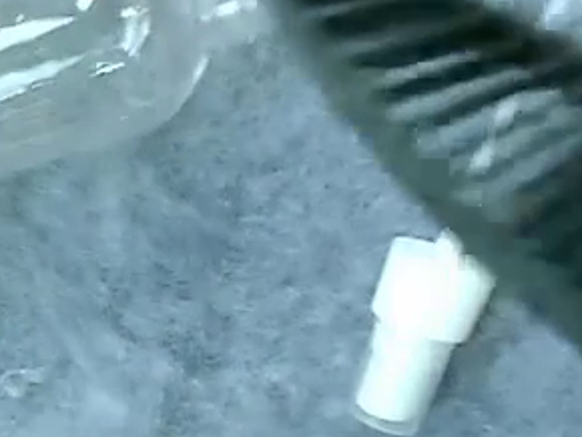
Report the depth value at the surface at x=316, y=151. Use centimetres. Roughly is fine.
~16 centimeters
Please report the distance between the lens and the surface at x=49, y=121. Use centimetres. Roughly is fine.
~16 centimeters
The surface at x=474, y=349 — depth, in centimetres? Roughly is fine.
~18 centimeters
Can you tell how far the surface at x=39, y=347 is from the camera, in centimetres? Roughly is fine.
~18 centimeters
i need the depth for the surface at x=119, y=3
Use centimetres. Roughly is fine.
~15 centimeters
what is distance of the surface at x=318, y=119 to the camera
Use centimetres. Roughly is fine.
~16 centimeters
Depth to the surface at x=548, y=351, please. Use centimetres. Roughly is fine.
~18 centimeters
